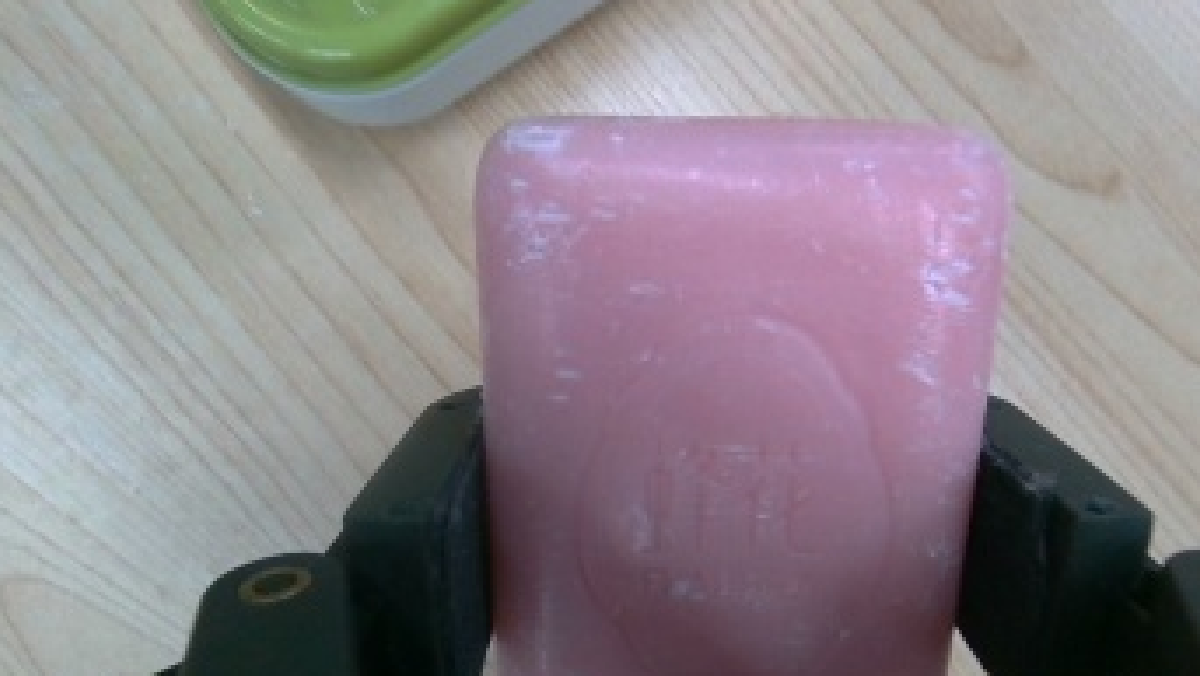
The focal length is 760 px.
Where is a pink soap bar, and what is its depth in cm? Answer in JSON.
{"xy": [736, 457], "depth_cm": 7.3}
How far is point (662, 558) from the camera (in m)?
0.076
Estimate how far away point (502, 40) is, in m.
0.128
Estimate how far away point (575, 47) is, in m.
0.151
